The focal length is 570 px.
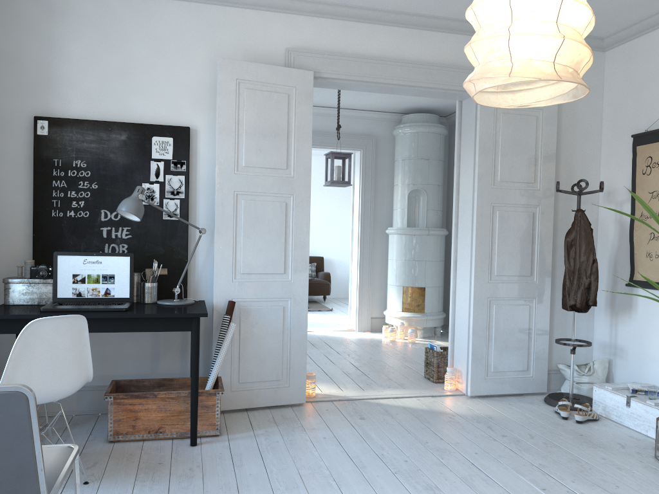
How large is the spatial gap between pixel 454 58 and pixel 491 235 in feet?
4.45

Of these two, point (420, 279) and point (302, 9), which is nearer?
point (302, 9)

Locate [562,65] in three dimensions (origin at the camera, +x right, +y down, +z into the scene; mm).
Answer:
(584, -481, 1432)

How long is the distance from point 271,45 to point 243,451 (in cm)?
267

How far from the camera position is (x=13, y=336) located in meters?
3.64

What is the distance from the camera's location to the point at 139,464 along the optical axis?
116 inches

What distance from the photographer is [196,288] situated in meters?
3.90

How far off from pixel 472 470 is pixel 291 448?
100 centimetres

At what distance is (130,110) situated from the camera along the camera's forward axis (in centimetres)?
376

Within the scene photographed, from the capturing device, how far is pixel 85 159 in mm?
3650

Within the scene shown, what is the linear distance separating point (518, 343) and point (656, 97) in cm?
204

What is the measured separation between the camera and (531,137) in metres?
4.38

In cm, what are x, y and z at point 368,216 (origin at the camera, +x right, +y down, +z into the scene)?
(50, -52, 729)

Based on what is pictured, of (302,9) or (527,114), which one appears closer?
(302,9)

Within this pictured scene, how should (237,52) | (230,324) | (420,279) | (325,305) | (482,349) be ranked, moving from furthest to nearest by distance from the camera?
(325,305), (420,279), (482,349), (237,52), (230,324)

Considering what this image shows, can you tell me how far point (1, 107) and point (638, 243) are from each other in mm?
4442

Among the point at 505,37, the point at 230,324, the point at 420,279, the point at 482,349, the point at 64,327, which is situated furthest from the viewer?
the point at 420,279

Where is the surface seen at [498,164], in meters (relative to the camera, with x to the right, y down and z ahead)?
(1.28, -0.70, 4.33)

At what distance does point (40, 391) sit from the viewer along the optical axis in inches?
98.9

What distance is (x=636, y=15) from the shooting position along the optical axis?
4.02 m

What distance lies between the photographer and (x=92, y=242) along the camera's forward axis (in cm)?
368

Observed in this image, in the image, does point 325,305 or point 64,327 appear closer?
point 64,327

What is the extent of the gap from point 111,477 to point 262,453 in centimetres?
78
